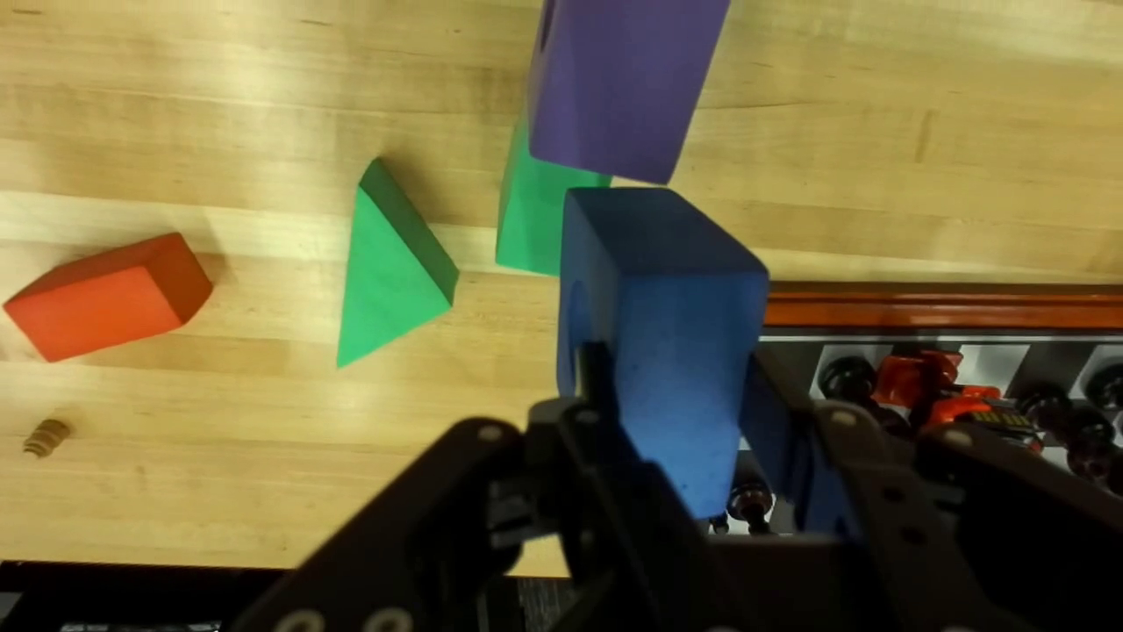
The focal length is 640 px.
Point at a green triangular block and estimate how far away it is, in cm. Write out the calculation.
Position in the image: (404, 273)
Edges: (348, 261), (458, 274)
Size in pixels = sqrt((458 - 348)^2 + (274 - 261)^2) = 111 px
True size ≈ 5.6 cm
Distance = focal length * true size / size in pixels = 640 * 5.6 / 111 = 32.3 cm
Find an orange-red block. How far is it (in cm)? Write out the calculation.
Position in the image: (123, 295)
Edges: (96, 255), (121, 343)
Size in pixels = sqrt((121 - 96)^2 + (343 - 255)^2) = 91 px
True size ≈ 4.5 cm
Distance = focal length * true size / size in pixels = 640 * 4.5 / 91 = 31.6 cm
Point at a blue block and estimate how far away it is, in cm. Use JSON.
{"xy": [664, 283], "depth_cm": 14.5}
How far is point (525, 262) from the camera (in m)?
0.26
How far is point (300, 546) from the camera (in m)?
0.46
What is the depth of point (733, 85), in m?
0.30
